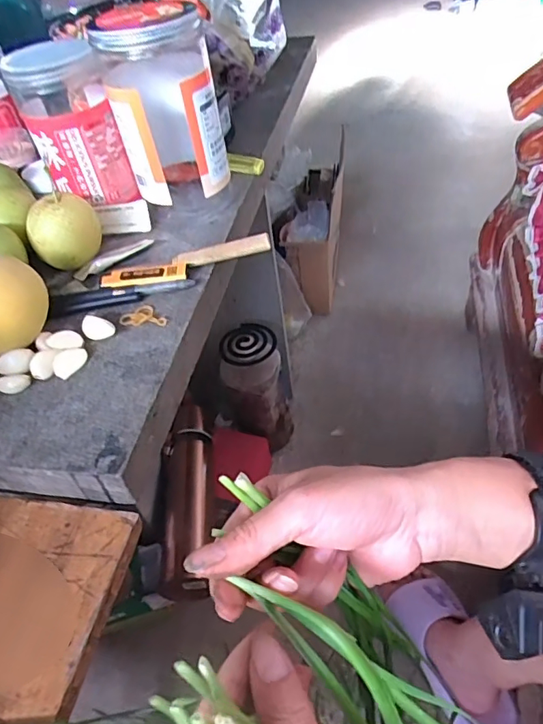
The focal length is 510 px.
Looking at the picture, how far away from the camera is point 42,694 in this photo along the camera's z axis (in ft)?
0.88

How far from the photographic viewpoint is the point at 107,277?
470 mm

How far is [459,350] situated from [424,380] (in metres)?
0.15

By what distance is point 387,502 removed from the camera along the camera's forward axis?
24.9 centimetres

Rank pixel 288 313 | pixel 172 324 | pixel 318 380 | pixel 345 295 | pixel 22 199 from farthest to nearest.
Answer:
1. pixel 345 295
2. pixel 288 313
3. pixel 318 380
4. pixel 22 199
5. pixel 172 324

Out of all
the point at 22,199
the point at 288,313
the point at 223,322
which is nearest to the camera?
the point at 22,199

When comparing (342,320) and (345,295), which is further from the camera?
(345,295)

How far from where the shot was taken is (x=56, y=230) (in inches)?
18.38

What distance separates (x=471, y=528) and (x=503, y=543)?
0.02 m

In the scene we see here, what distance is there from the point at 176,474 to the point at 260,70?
2.018 ft

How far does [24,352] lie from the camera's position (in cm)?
40.7

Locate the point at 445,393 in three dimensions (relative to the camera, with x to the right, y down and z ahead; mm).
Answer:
(386, 72, 1127)

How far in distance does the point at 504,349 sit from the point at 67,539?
0.81 meters

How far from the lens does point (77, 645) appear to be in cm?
28.5

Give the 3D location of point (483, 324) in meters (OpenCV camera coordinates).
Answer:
(0.417, -0.072, 1.007)

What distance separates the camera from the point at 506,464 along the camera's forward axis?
280mm

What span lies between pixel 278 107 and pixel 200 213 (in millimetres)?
336

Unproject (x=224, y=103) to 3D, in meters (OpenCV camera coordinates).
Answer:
(-0.057, -0.317, 0.656)

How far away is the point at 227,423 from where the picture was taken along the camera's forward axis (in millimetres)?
1064

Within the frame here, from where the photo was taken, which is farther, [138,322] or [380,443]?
[380,443]

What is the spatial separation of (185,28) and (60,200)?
183 mm

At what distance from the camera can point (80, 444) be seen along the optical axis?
1.165 ft

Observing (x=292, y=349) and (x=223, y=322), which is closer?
(x=223, y=322)
